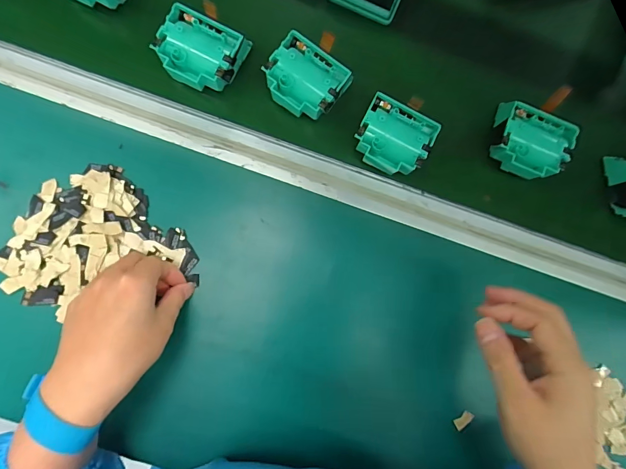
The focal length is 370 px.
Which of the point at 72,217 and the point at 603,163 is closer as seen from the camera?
the point at 72,217

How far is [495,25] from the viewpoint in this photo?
1.398 ft

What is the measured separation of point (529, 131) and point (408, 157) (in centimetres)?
13.3

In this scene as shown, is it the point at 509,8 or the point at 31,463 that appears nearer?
the point at 31,463

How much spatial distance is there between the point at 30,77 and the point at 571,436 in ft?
1.85

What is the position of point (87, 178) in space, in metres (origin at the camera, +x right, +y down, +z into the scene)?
(-0.223, -0.056, 0.371)

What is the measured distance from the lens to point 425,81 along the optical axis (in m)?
0.43

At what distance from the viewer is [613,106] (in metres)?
0.43

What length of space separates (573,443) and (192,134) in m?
0.41

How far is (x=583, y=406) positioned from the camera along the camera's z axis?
0.25 m

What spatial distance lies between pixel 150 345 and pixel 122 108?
0.813 ft

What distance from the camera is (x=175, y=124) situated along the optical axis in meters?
0.39

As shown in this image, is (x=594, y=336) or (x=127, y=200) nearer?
(x=127, y=200)

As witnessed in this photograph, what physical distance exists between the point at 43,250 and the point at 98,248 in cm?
5.6

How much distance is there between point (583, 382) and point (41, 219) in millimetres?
472

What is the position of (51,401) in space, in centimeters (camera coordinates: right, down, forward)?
(-18.1, 11.5, 25.9)

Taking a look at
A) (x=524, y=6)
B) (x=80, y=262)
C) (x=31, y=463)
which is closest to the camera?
(x=31, y=463)

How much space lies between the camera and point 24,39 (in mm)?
425

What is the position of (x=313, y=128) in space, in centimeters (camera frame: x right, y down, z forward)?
(0.1, -11.6, 40.9)

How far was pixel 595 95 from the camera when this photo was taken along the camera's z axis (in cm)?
42.2

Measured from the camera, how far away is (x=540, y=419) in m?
0.26

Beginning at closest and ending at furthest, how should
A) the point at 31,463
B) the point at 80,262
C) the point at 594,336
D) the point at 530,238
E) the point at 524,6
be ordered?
the point at 31,463 → the point at 80,262 → the point at 530,238 → the point at 524,6 → the point at 594,336

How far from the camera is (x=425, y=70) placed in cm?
42.8
